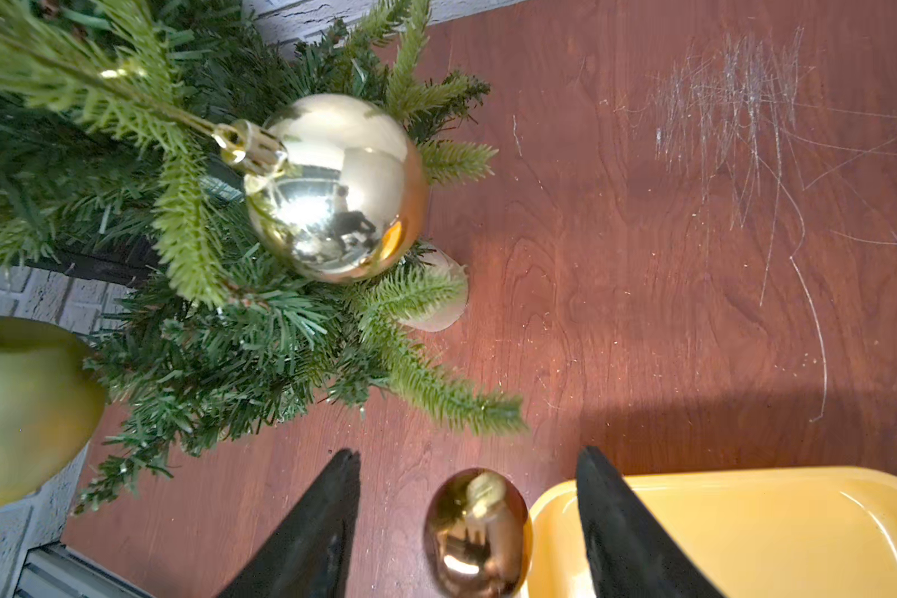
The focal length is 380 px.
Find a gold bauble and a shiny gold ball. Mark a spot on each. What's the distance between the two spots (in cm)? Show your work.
Gold bauble: at (27, 400), depth ≈ 11.7 cm
Shiny gold ball: at (336, 186), depth ≈ 10.6 cm
Gap in the image plane ≈ 11.8 cm
Depth gap = 11.7 - 10.6 = 1.1 cm
Straight-line distance = √(gap in the image plane² + depth gap²) = √(11.8² + 1.1²) = 11.9 cm
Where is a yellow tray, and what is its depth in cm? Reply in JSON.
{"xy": [802, 531], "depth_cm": 25.4}
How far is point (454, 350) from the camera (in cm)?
37.9
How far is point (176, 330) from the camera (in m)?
0.141
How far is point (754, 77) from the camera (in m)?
0.343
